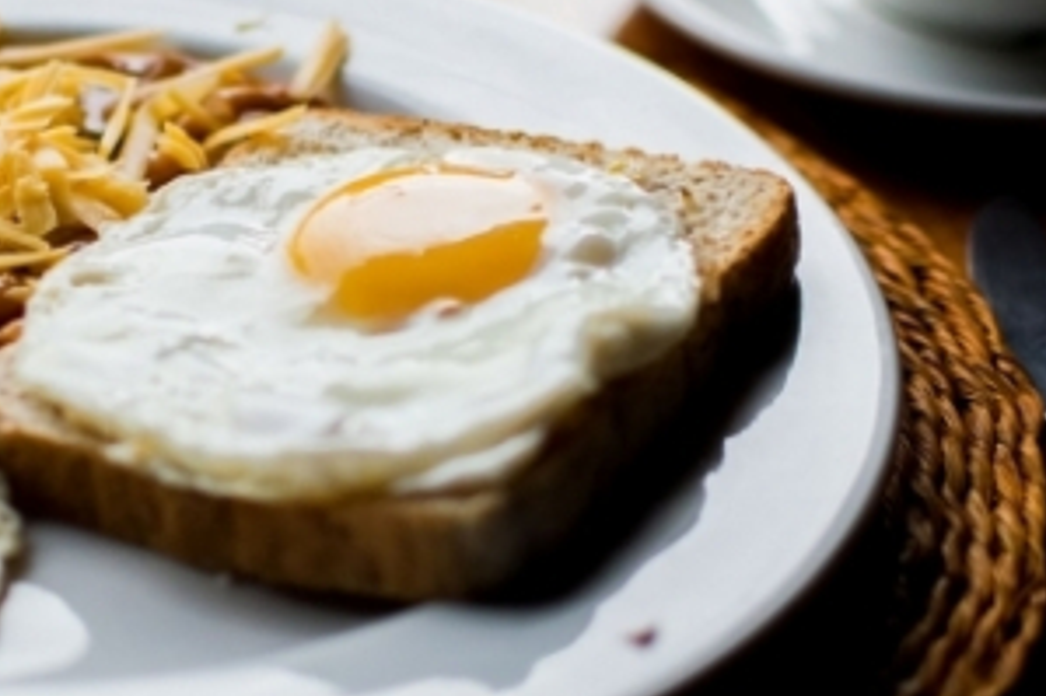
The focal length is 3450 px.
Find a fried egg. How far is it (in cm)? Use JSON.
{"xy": [358, 313], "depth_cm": 53.9}
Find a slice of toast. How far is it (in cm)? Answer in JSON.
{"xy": [428, 519], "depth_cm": 49.7}
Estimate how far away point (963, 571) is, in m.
0.532
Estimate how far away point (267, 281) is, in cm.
55.0
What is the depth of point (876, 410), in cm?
53.5
